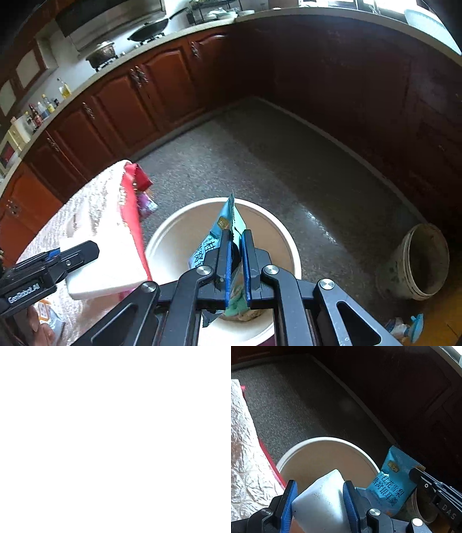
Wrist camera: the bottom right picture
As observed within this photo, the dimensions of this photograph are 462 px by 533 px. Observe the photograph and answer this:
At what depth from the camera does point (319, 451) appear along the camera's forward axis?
344 mm

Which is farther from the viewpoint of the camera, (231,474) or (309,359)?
(309,359)

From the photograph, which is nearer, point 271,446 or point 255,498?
point 255,498

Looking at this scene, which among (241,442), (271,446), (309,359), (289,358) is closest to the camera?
(241,442)

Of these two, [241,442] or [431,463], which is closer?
[241,442]

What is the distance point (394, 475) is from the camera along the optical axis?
0.625 ft

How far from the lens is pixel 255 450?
160 millimetres

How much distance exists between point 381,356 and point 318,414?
0.632 meters

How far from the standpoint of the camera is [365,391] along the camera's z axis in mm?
1149

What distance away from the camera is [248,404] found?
31.56 inches

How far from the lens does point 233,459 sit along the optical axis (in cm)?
14.1

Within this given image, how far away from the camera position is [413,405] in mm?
914

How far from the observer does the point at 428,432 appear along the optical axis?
90.4cm

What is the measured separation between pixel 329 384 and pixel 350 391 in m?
0.203

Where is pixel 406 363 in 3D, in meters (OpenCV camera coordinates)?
(0.416, -0.496, 0.819)

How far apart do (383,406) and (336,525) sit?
1092 millimetres

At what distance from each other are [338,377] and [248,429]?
1244 millimetres

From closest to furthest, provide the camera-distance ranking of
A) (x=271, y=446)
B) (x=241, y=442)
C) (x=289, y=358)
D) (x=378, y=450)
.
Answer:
1. (x=241, y=442)
2. (x=271, y=446)
3. (x=378, y=450)
4. (x=289, y=358)

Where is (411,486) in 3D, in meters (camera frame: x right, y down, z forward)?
(0.088, 0.059, 0.173)

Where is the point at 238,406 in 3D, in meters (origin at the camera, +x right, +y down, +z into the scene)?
(-0.169, -0.058, 0.184)

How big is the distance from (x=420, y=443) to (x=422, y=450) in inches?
2.26

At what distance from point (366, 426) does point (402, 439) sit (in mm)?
298

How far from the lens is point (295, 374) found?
116.8 centimetres
